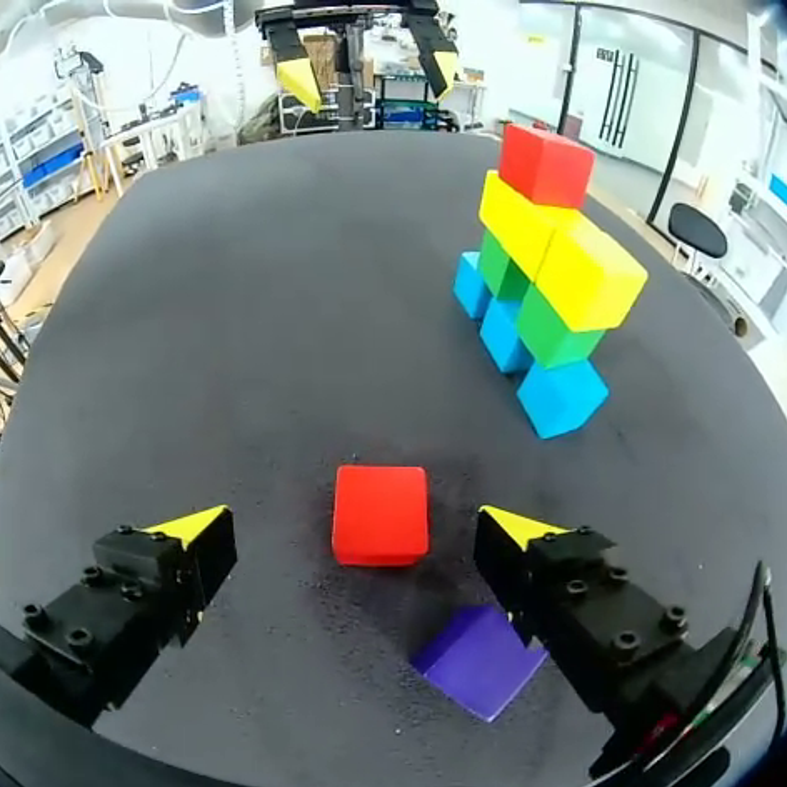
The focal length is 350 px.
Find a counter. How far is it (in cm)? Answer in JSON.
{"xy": [190, 302], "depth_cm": 21.0}
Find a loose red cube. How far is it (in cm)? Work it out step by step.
Pixel: (379, 516)
Edges: (332, 515), (429, 515)
Size in pixels = 429 - 332 = 97 px
Physical size ~ 3.0 cm
Depth = focal length * physical size / size in pixels = 350 * 3.0 / 97 = 10.8 cm
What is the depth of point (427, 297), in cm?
21.4
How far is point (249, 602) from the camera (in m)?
0.110
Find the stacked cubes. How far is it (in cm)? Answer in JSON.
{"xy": [541, 284], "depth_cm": 12.8}
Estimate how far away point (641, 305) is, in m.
0.227
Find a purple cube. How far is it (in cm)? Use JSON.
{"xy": [477, 662], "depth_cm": 7.5}
